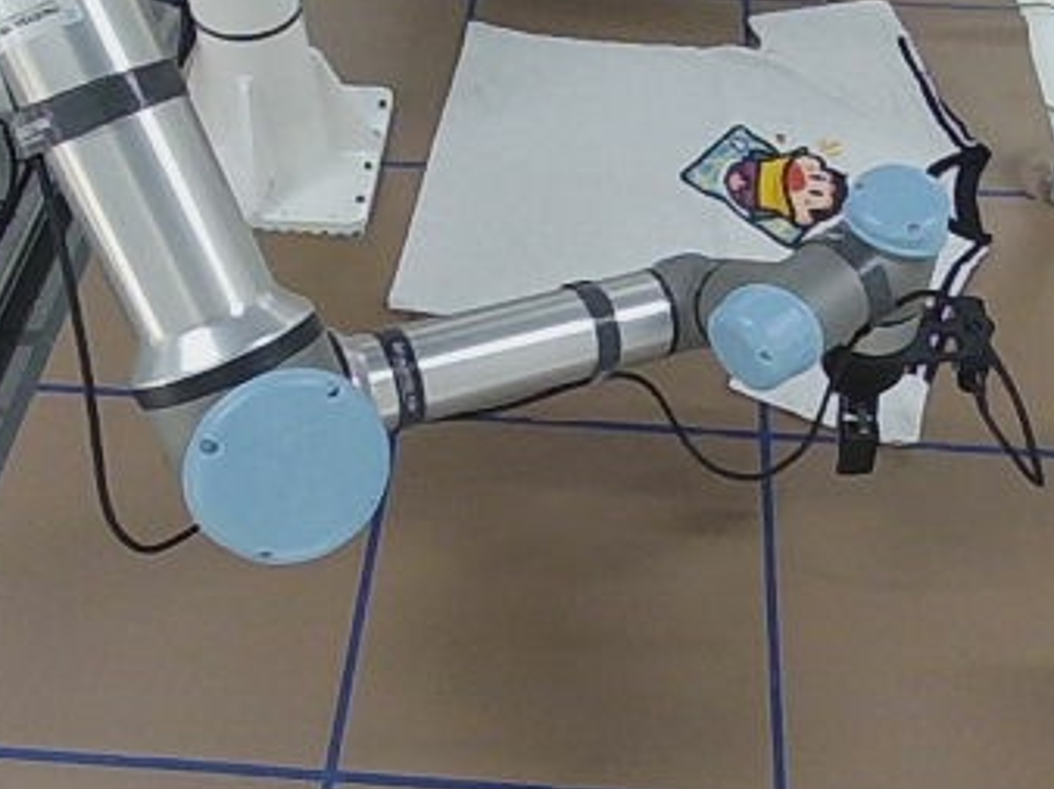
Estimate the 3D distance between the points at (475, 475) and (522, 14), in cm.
81.3
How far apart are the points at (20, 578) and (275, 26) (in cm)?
65.1
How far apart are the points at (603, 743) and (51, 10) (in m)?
0.731
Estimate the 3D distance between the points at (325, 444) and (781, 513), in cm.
64.6
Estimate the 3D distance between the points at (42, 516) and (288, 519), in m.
0.643
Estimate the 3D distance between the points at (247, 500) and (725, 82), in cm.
115.3
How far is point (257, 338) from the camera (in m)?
0.636
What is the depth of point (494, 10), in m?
1.680
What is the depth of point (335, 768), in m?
1.028
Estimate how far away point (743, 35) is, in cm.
164.2
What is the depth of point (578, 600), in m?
1.122
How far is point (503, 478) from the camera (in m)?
1.204
